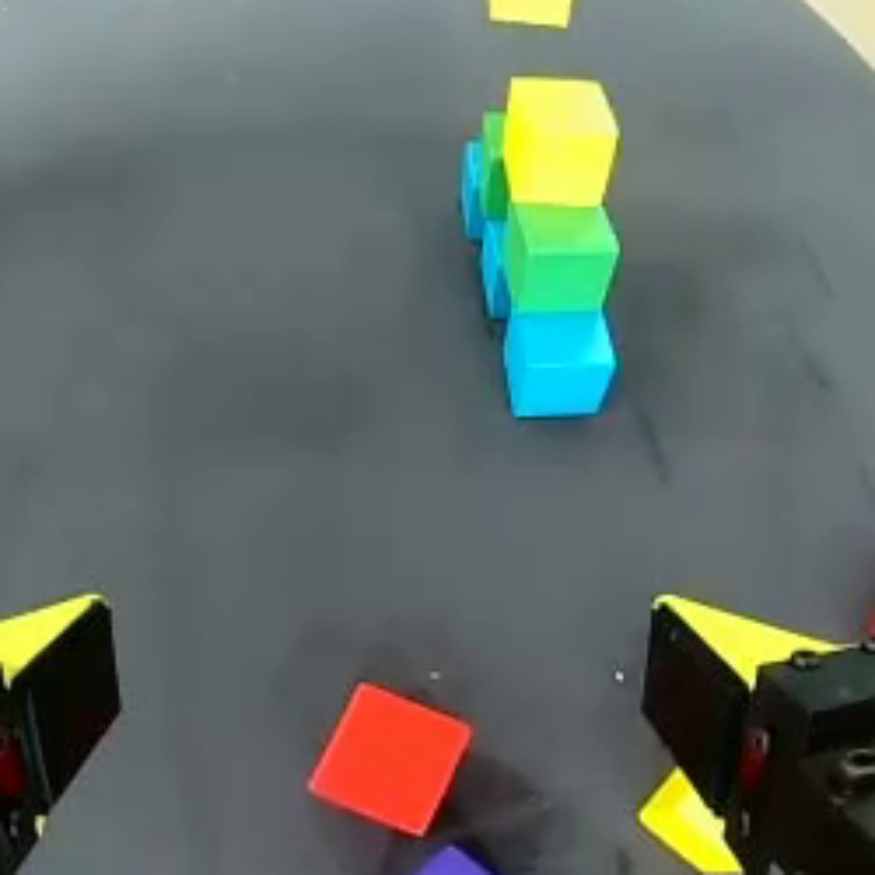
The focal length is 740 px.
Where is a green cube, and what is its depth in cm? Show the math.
Pixel: (561, 250)
Opposite edges: (561, 208), (561, 313)
Apparent span = 313 - 208 = 105 px
True span ~ 3.4 cm
Depth = focal length * true span / apparent span = 740 * 3.4 / 105 = 24.0 cm
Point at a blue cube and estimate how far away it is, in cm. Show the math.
Pixel: (561, 358)
Opposite edges: (557, 317), (563, 415)
Apparent span = sqrt((563 - 557)**2 + (415 - 317)**2) = 98 px
True span ~ 3.4 cm
Depth = focal length * true span / apparent span = 740 * 3.4 / 98 = 25.7 cm
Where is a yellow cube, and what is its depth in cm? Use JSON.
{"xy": [561, 131], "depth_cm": 21.4}
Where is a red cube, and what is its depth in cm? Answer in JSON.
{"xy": [390, 761], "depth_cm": 15.7}
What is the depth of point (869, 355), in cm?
27.6
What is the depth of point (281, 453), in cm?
24.5
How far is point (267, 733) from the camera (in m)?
0.186
